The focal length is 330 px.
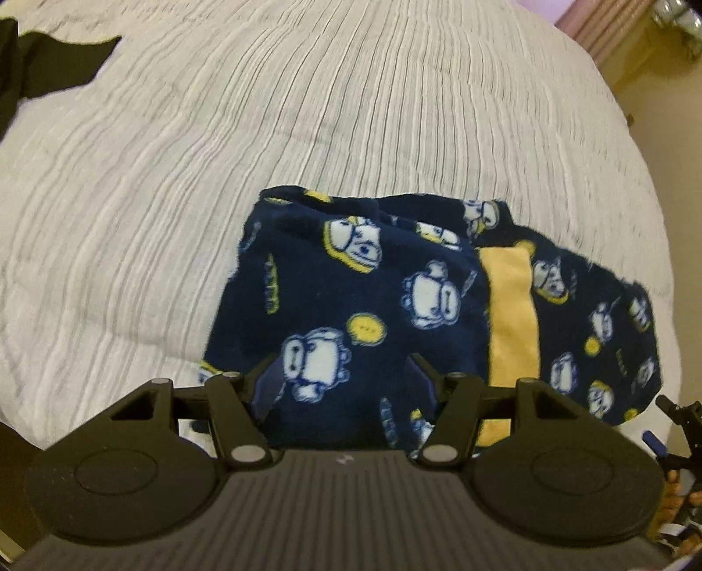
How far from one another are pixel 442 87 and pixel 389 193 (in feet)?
0.882

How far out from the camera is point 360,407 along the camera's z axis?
236 millimetres

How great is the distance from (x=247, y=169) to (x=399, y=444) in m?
0.320

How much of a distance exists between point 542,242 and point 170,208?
443mm

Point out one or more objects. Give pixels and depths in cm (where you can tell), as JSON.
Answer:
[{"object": "mustard-yellow fleece band", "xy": [510, 316]}, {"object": "black cloth", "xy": [52, 53]}, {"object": "white ribbed bed cover", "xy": [307, 110], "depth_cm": 39.7}]

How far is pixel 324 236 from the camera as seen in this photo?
27.7 centimetres

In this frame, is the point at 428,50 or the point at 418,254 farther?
the point at 428,50

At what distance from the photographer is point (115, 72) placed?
372 millimetres

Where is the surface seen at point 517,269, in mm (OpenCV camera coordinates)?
(178, -11, 296)

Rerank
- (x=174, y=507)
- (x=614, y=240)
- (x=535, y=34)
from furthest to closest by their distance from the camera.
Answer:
(x=535, y=34) > (x=614, y=240) > (x=174, y=507)

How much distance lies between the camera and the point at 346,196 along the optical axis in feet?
1.213

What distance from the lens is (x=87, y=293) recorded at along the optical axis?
0.856 ft

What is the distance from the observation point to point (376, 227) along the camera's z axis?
0.941 feet

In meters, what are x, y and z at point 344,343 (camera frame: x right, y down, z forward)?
(0.003, 0.049, 0.252)

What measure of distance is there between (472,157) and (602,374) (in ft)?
1.189

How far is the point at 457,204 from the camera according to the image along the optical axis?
356 mm

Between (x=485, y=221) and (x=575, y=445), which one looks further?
(x=485, y=221)

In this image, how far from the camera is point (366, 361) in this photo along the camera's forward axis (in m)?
0.251
